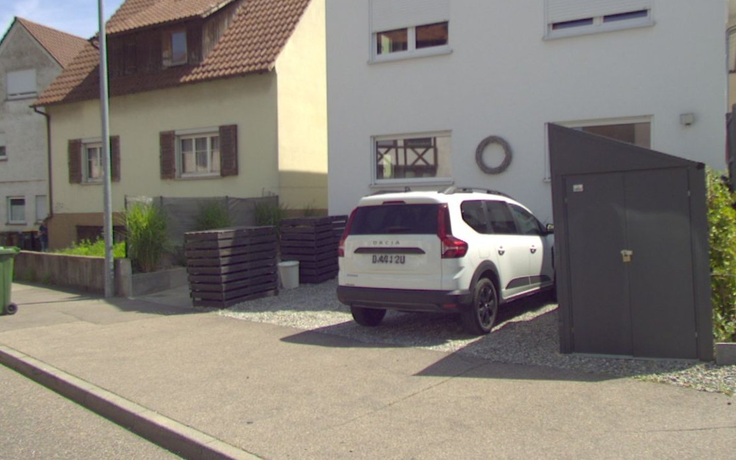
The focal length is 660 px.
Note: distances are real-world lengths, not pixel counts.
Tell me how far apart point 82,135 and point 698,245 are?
1910cm

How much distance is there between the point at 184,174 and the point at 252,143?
2839mm

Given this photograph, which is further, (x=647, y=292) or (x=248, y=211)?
(x=248, y=211)

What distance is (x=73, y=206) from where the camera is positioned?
2058cm

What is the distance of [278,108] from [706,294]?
1283 cm

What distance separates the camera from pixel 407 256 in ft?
23.8

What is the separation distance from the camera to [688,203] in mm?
5540

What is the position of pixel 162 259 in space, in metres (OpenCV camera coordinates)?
(-4.18, 0.57, 13.16)

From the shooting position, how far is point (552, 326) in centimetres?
790

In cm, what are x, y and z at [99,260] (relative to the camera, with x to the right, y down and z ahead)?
(-531, 58, 1281)

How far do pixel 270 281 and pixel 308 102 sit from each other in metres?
8.18

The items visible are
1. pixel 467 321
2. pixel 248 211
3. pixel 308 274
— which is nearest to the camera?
pixel 467 321

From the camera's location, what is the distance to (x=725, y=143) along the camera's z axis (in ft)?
35.2

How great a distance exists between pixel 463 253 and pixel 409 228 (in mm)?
644

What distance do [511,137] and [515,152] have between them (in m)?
0.27

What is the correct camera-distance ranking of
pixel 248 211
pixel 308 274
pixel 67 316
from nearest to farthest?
pixel 67 316 → pixel 308 274 → pixel 248 211

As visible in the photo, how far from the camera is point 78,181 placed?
20.4 metres

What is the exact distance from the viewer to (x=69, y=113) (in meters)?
20.6

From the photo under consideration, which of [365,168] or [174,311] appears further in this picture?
[365,168]

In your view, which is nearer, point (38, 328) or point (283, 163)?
point (38, 328)

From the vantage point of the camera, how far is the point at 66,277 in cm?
1415

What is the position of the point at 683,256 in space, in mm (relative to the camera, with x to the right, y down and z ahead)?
(2643, 213, 5590)

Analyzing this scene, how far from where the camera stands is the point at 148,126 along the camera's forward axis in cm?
1893
